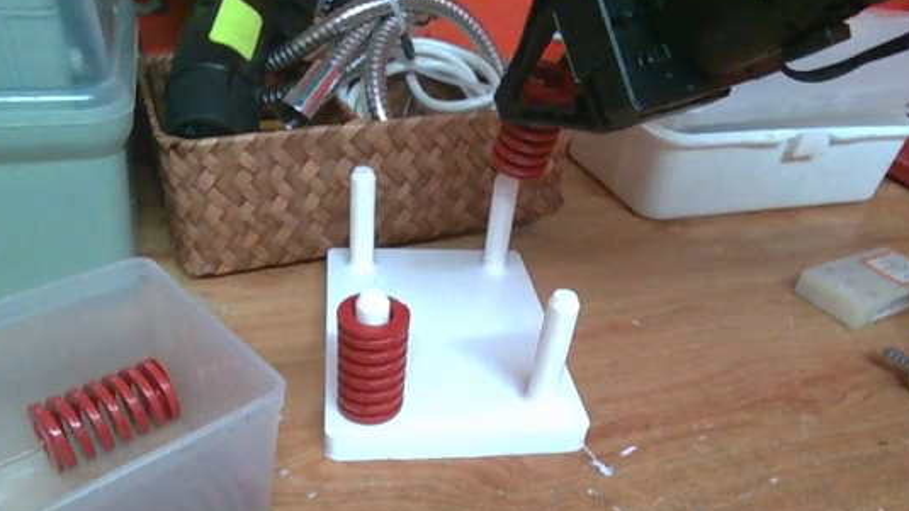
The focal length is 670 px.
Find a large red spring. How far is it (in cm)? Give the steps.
Position in the image: (133, 401)
Opposite edges: (93, 380), (117, 440)
Size in the image = sqrt((117 - 93)^2 + (440 - 380)^2) = 65 px
Physical size ≈ 2.7 cm
Depth = focal length * physical size / size in the image = 670 * 2.7 / 65 = 27.8 cm
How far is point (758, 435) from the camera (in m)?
0.33
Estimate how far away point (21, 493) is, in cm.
25.9
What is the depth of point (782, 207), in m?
0.55
